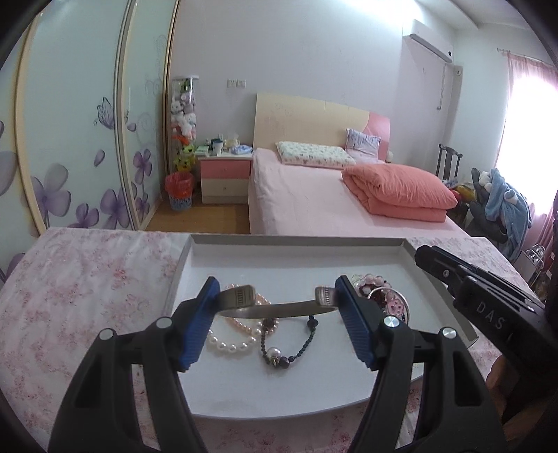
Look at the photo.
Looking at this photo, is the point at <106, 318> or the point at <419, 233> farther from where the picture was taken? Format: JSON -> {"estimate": "point at <419, 233>"}
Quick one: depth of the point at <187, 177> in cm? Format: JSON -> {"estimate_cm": 176.7}
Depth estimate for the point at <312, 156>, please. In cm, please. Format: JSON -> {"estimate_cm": 163.8}
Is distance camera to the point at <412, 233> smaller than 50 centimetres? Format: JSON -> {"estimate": false}
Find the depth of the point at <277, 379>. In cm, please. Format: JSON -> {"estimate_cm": 14.9}
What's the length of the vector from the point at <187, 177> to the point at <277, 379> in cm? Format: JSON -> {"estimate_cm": 190.0}
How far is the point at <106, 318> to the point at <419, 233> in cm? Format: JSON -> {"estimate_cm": 129.3}
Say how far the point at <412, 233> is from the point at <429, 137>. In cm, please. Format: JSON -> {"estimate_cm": 216.3}
